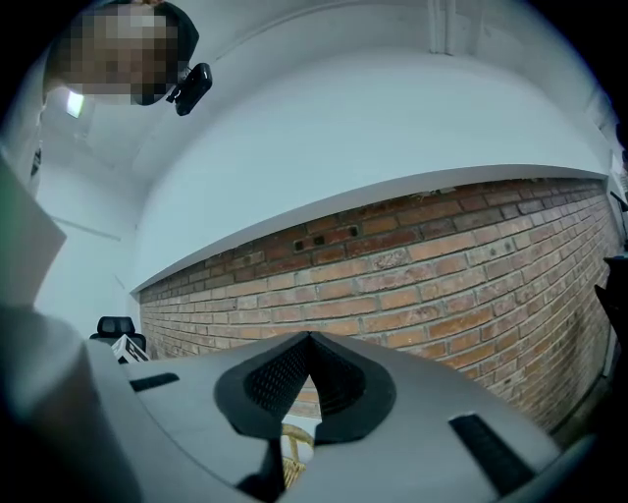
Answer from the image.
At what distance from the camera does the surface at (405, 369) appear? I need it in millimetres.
51 millimetres
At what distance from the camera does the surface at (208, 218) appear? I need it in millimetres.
539 millimetres
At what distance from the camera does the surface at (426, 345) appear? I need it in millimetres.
323 millimetres
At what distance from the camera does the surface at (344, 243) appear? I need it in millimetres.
470 millimetres
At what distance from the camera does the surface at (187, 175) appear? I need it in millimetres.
788 millimetres
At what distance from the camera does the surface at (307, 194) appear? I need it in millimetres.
388 millimetres
